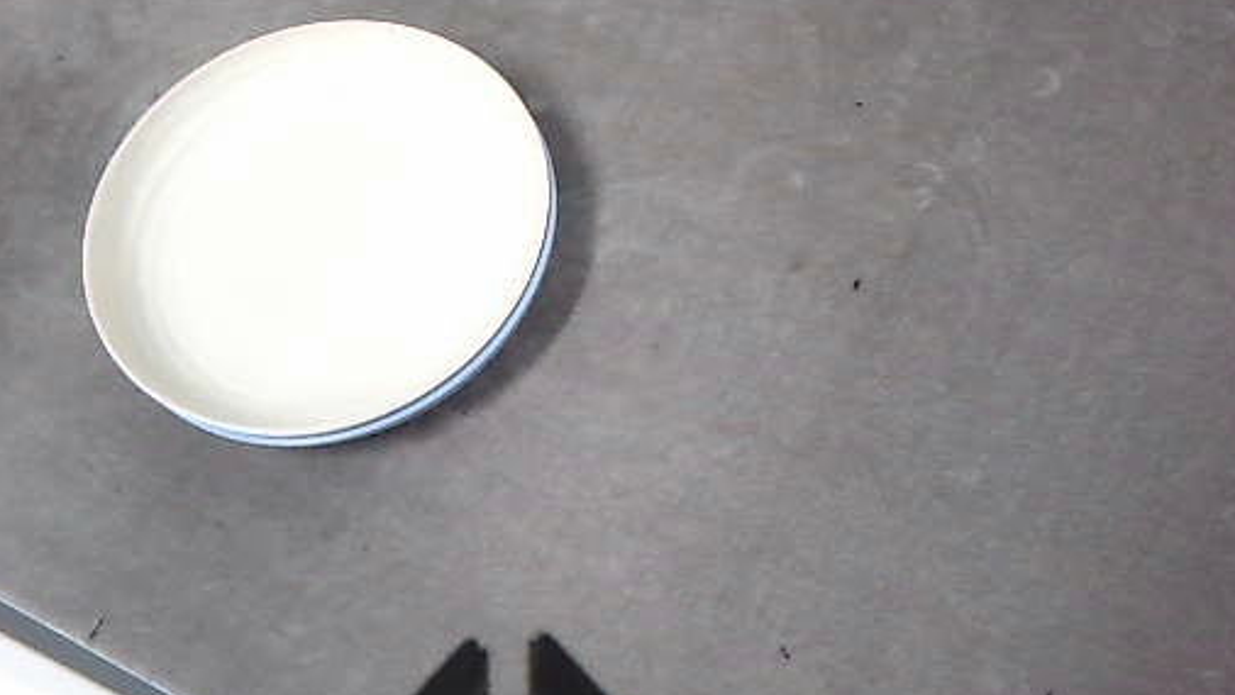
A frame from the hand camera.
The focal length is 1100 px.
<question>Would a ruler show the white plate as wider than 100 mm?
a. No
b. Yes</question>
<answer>b. Yes</answer>
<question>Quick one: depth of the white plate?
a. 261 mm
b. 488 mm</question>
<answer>b. 488 mm</answer>
